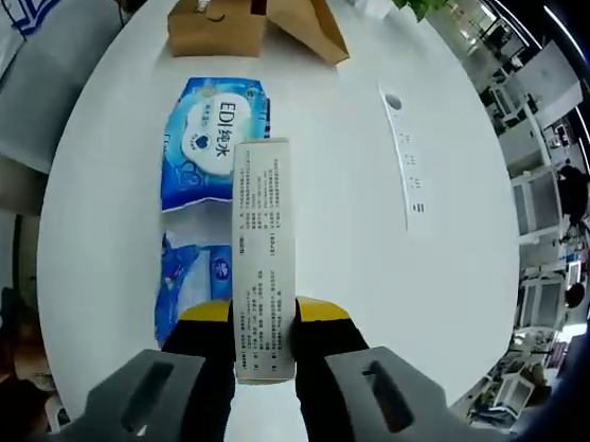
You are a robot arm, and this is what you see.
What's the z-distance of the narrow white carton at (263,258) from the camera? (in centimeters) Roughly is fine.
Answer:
Roughly 9cm.
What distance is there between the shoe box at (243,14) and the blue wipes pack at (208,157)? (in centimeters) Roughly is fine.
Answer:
23cm or so.
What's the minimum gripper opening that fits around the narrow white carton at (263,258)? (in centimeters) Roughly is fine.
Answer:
My estimate is 3cm.
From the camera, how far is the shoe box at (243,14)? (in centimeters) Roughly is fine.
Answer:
I'd estimate 24cm.
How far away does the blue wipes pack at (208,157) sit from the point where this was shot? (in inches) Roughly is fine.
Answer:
Somewhere near 9in.
